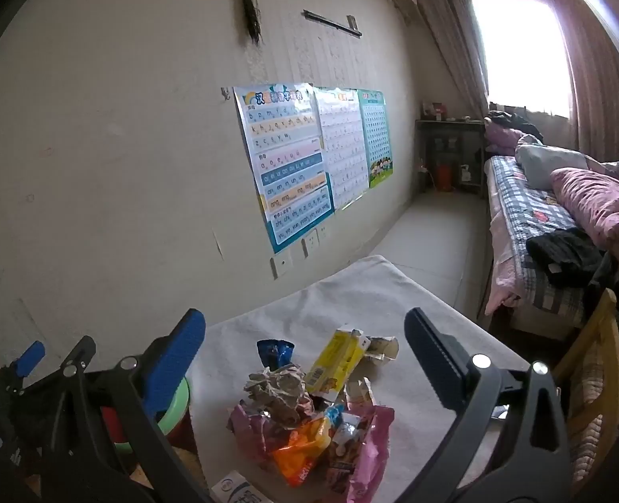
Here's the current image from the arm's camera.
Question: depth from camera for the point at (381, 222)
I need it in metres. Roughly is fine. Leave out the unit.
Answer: 1.5

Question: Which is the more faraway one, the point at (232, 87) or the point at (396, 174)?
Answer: point at (396, 174)

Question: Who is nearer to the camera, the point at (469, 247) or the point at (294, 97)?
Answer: point at (294, 97)

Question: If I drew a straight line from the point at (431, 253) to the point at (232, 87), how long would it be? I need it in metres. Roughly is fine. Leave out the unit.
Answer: 1.3

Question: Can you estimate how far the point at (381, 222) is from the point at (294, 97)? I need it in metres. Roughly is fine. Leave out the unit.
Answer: 1.0

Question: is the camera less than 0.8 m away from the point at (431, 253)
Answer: no

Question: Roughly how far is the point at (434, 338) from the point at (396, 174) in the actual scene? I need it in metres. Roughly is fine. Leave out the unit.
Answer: 1.7

